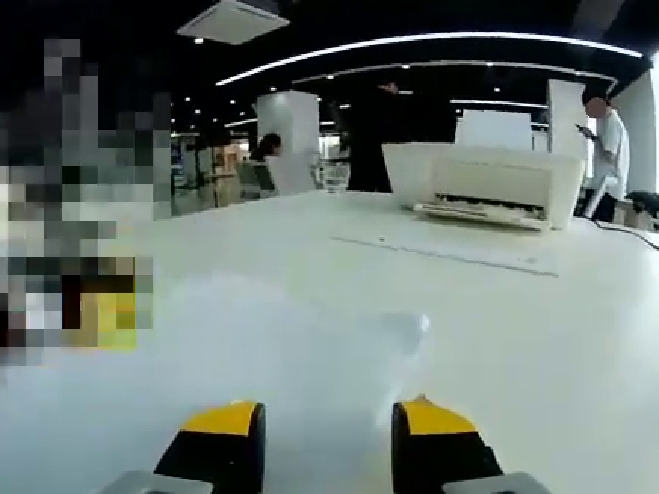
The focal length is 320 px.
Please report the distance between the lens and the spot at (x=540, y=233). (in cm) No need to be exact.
48 centimeters.
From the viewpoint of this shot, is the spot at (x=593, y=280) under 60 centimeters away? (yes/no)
Yes.
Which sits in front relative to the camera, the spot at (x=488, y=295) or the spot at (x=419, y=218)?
The spot at (x=488, y=295).
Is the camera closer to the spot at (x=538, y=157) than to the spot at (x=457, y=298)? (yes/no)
No.
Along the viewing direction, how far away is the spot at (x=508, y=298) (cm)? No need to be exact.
24 centimeters.
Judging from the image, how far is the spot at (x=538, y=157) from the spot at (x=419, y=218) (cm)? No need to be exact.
27 centimeters.
